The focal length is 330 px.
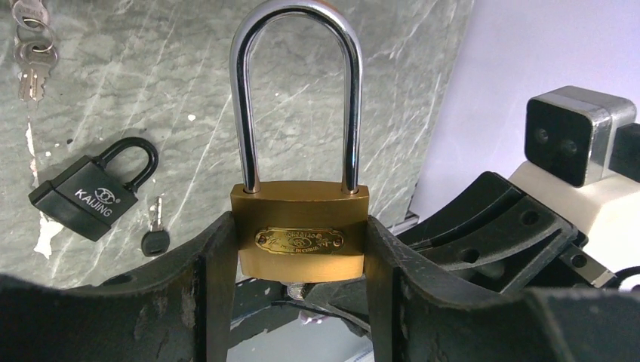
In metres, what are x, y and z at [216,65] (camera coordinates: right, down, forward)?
(-0.096, -0.109, 0.302)

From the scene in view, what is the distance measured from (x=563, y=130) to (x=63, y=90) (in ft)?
1.045

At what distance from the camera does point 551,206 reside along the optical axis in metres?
0.169

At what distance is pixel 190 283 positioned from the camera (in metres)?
0.081

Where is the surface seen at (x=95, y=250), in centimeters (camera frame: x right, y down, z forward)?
(-20.4, 6.1, 29.4)

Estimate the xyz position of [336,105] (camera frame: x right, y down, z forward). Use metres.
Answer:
(0.024, -0.102, 0.432)

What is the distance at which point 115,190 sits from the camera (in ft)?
0.855

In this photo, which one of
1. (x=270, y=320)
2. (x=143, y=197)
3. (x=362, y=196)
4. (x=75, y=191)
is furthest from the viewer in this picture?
(x=270, y=320)

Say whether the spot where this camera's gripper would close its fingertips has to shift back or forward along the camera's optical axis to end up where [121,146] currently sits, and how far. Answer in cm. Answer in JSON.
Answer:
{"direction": "forward", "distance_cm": 11.3}

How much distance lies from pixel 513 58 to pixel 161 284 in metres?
0.676

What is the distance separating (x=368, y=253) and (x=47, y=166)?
10.14 inches

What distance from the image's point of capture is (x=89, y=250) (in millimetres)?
290

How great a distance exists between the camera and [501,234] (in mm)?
154

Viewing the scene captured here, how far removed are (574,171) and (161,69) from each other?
0.297 metres

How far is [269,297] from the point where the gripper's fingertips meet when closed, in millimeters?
385

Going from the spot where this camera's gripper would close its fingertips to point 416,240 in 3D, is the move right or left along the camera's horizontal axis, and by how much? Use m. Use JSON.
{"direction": "right", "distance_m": 0.058}

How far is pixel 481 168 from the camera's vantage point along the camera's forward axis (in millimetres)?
636

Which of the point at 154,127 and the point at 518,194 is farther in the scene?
the point at 154,127

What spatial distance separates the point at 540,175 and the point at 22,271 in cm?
38.1

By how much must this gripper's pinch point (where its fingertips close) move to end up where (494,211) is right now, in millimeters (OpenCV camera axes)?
(97, -3, 19)

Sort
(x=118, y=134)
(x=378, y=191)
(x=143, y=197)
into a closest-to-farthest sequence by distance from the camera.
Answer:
(x=118, y=134)
(x=143, y=197)
(x=378, y=191)

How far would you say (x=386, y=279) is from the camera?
0.095 meters

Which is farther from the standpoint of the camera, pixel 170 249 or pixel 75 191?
pixel 170 249

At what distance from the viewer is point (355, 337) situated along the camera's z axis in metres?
0.790

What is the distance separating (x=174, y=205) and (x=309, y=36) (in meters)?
0.231

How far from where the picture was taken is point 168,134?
0.976 feet

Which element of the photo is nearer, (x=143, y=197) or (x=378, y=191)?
(x=143, y=197)
